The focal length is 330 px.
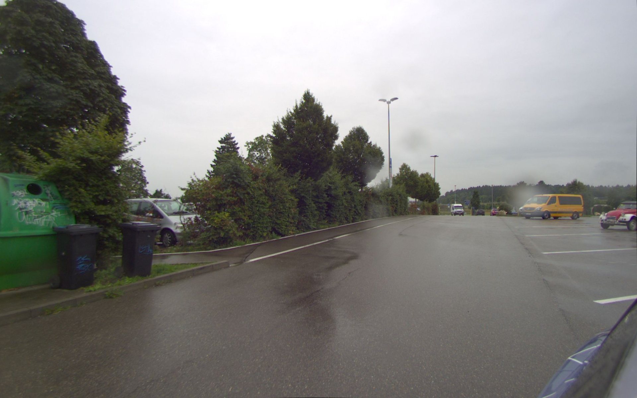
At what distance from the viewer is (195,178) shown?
10210mm

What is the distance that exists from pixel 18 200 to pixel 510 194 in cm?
5762

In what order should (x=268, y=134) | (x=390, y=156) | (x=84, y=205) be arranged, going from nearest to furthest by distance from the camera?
(x=84, y=205)
(x=268, y=134)
(x=390, y=156)

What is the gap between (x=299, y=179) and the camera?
1651 centimetres

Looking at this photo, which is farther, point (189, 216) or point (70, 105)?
point (189, 216)

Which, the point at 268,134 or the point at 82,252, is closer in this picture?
the point at 82,252

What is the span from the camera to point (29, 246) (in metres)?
4.80

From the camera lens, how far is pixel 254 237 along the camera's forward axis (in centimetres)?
1131

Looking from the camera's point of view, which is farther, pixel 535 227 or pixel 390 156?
pixel 390 156

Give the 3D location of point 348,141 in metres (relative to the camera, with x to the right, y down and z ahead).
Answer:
(2.35, -3.52, 22.26)

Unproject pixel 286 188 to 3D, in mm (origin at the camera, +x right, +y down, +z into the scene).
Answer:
(-1111, -257, 13046)

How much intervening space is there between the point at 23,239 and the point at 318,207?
12.4 meters

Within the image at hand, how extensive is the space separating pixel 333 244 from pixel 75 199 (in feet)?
23.0

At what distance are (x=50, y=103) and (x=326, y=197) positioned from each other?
36.9 feet

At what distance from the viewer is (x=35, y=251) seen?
4902mm

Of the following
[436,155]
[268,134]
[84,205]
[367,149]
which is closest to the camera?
[84,205]

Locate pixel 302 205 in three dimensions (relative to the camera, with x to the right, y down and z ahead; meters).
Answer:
(-0.56, 0.45, 15.46)

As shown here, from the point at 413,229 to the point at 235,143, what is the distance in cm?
4767

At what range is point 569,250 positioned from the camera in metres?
9.68

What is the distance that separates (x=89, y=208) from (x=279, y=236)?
284 inches

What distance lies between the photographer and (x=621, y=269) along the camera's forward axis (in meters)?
7.00

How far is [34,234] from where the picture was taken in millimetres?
4804

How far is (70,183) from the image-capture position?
540 cm
